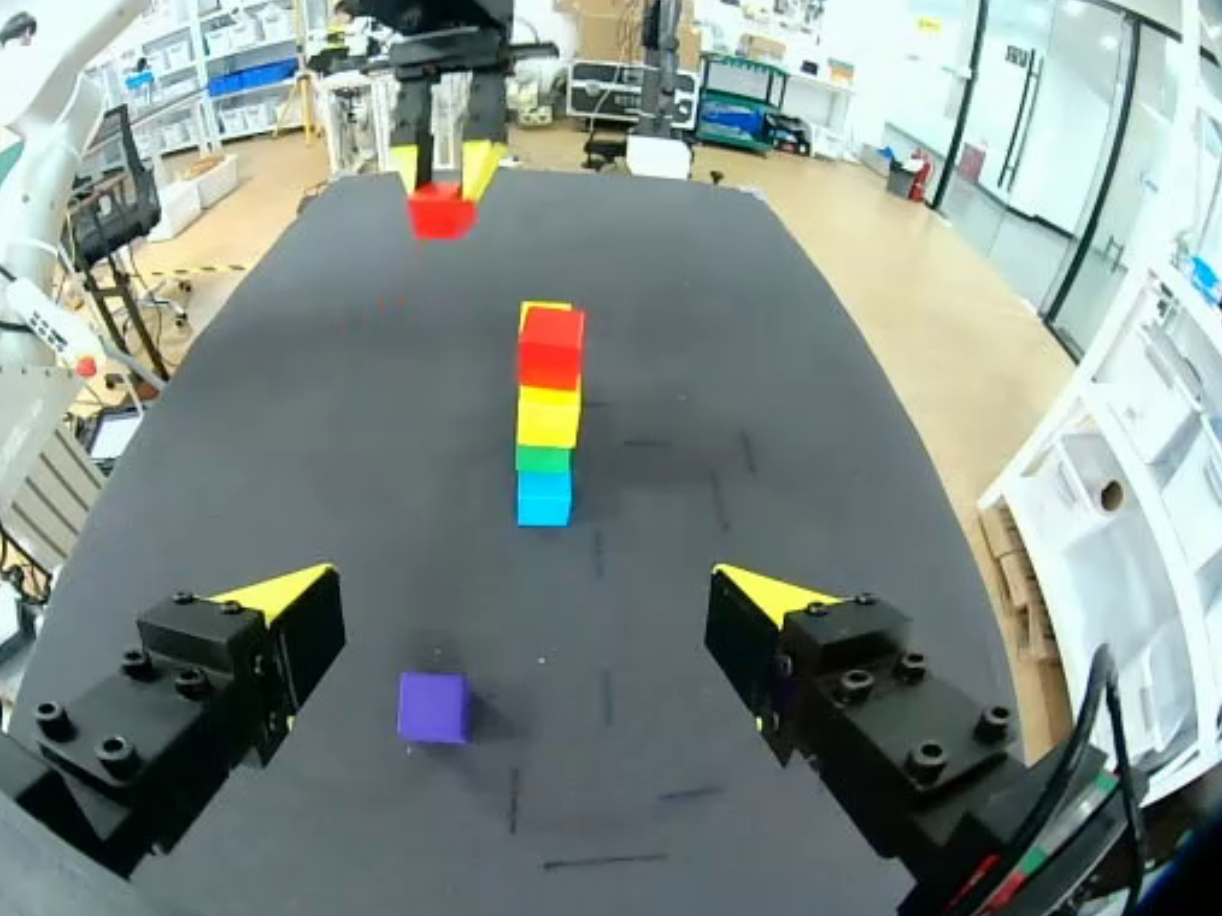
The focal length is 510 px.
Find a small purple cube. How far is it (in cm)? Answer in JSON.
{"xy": [435, 700], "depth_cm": 19.8}
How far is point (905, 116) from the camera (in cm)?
335.0
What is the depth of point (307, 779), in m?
0.182
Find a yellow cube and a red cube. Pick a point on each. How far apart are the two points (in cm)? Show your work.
Yellow cube: pixel (545, 410), depth ≈ 25.8 cm
Red cube: pixel (553, 338), depth ≈ 24.3 cm
Difference in the image plane ≈ 3.5 cm
Depth difference = 25.8 − 24.3 = 1.5 cm
Distance = √(difference in the image plane² + depth difference²) = √(3.5² + 1.5²) = 3.8 cm
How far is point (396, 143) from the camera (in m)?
0.288
